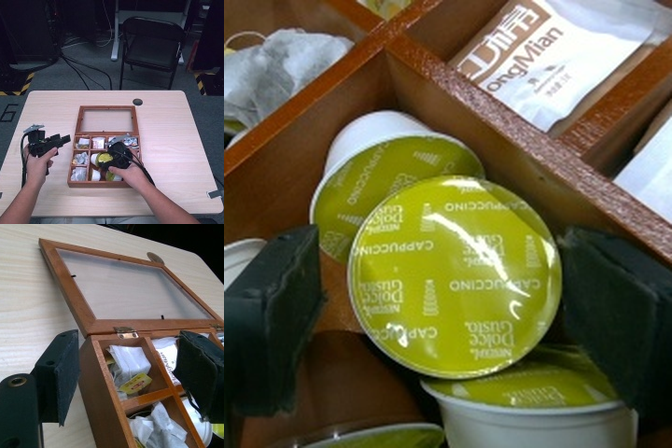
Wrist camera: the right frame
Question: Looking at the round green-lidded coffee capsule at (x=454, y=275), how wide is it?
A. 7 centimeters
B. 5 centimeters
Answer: B.

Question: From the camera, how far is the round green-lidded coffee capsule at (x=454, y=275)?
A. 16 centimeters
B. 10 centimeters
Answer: B.

